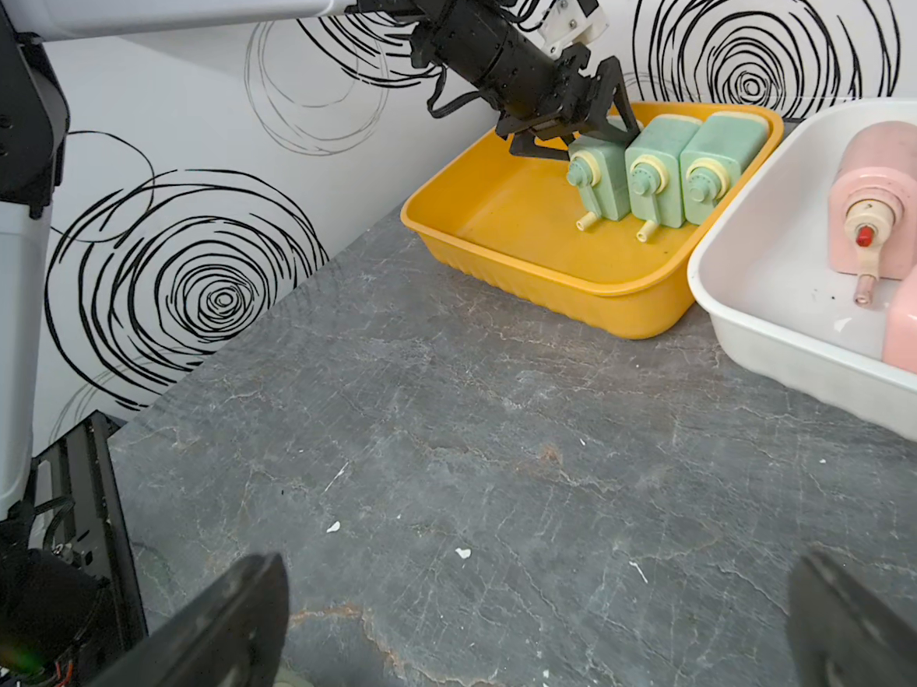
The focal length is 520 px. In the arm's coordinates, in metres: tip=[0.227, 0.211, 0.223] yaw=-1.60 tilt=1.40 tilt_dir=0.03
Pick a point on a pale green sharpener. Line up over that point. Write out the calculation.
Pale green sharpener: pixel (729, 139)
Where the gripper would land: below the image
Gap right in the image ~ 0.123 m
Gap up in the image ~ 0.367 m
Image right, in the arm's axes = (cos(yaw), sin(yaw)) = (cos(-1.60), sin(-1.60)) = (-0.029, -1.000)
Image up, in the arm's axes = (-sin(yaw), cos(yaw)) = (1.000, -0.029)
Move = gap right * image right + gap up * image up = 0.123 * (-0.029, -1.000) + 0.367 * (1.000, -0.029) = (0.363, -0.134) m
Target = tip + move = (0.227, 0.211) + (0.363, -0.134) = (0.590, 0.077) m
Distance to move = sqrt(0.363**2 + (-0.134)**2) = 0.387 m
Lined up before the move (within 0.02 m)? 0.387 >= 0.02, so no
